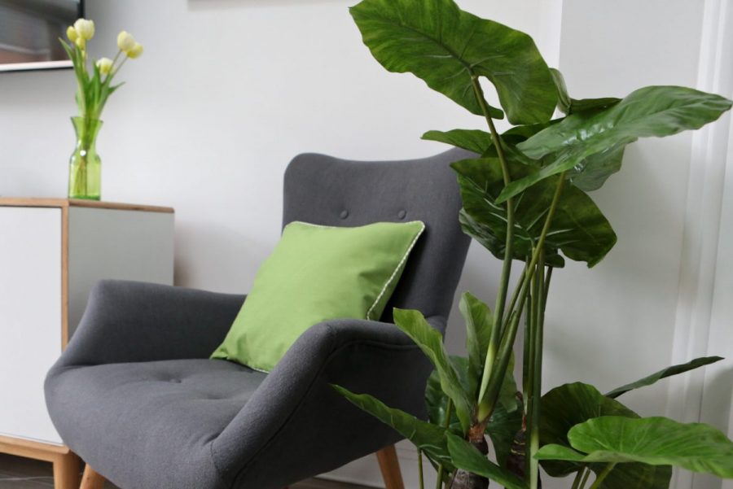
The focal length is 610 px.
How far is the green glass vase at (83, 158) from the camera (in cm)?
181.7
